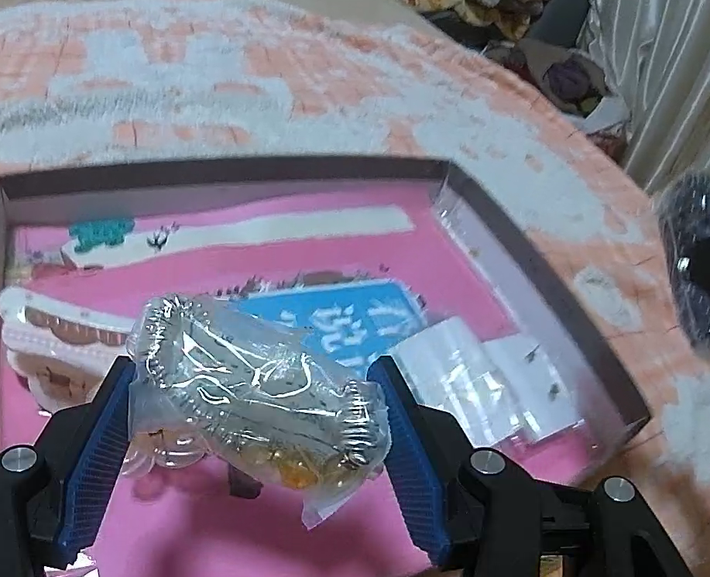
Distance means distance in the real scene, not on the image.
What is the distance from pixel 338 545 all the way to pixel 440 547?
0.386 ft

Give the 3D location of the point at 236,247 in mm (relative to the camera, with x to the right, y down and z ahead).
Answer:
(-66, -23, 259)

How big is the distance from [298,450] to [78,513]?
4.7 centimetres

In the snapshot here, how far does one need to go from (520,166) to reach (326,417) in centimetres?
43.5

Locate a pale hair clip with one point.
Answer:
[53, 341]

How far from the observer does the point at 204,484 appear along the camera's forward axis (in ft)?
0.55

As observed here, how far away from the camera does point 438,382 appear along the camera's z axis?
225 millimetres

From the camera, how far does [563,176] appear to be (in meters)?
0.48

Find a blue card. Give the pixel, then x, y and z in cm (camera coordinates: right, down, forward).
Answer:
(344, 313), at (-0.5, 1.3, 24.7)

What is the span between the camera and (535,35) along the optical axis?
1.56 m

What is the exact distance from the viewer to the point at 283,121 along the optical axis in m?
0.38

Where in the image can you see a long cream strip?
(276, 231)

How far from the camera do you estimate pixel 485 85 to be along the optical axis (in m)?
0.62

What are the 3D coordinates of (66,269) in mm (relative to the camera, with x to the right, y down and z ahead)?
(-145, -8, 210)

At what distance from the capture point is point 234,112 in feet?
1.21

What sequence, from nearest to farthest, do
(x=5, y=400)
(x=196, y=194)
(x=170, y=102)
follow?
(x=5, y=400) → (x=196, y=194) → (x=170, y=102)

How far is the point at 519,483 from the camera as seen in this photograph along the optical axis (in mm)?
76

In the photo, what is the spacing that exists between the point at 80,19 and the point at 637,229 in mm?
678

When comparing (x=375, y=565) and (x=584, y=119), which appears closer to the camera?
(x=375, y=565)

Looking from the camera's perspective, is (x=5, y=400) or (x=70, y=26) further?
(x=70, y=26)
